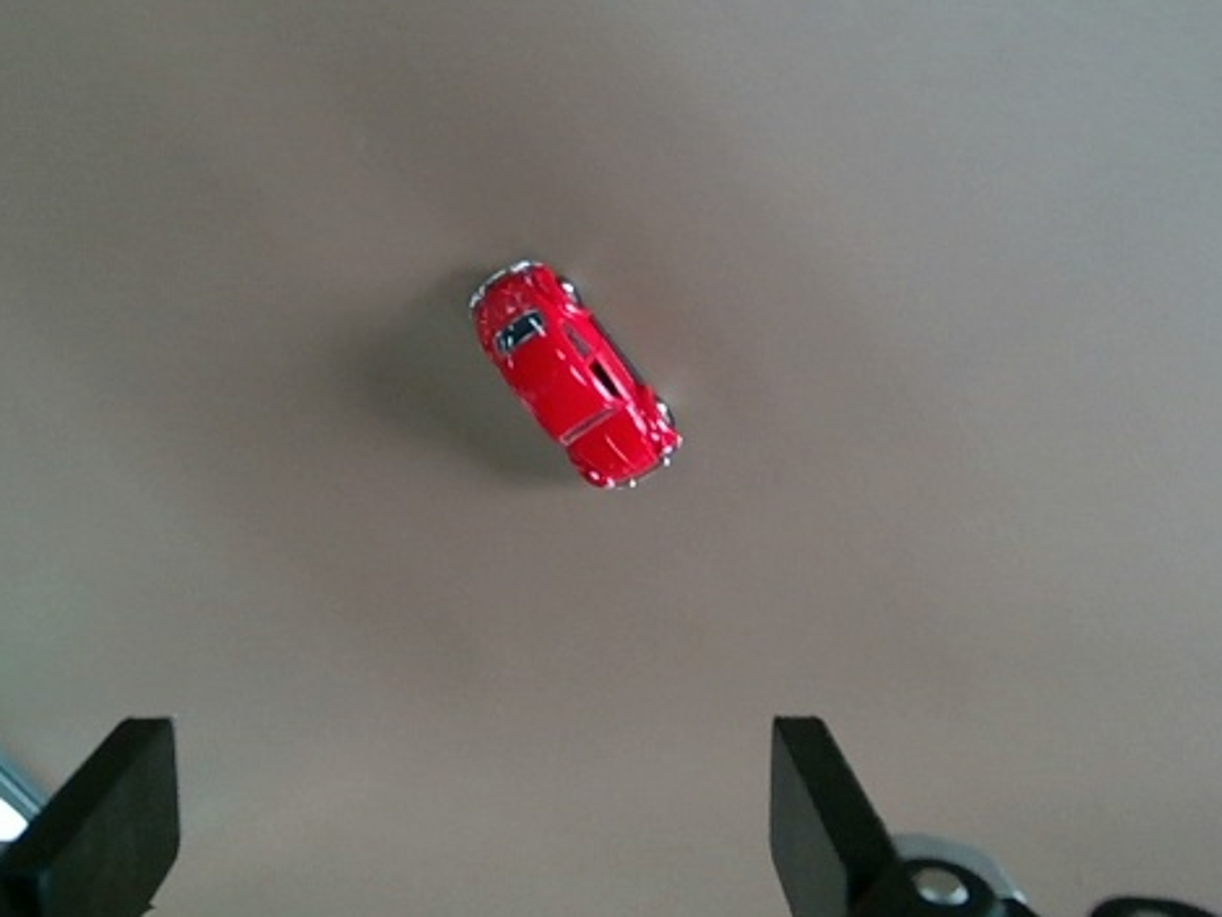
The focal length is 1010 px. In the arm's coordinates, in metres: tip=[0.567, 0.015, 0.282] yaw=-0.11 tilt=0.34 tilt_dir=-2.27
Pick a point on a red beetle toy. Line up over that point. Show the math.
Red beetle toy: pixel (545, 342)
Going straight down, the gripper lands at: (645, 257)
Gap right in the image ≈ -0.037 m
Gap up in the image ≈ -0.028 m
Image right, in the arm's axes = (cos(yaw), sin(yaw)) = (cos(-0.11), sin(-0.11)) = (0.994, -0.110)
Image up, in the arm's axes = (-sin(yaw), cos(yaw)) = (0.110, 0.994)
Move = gap right · image right + gap up · image up = -0.037 · (0.994, -0.110) + (-0.028) · (0.110, 0.994) = (-0.040, -0.024) m
Target = tip + move = (0.567, 0.015) + (-0.040, -0.024) = (0.527, -0.009) m
Distance to move = √((-0.040)² + (-0.024)²) = 0.047 m
Already lined up (within 0.02 m)? 0.047 ≥ 0.02, so no
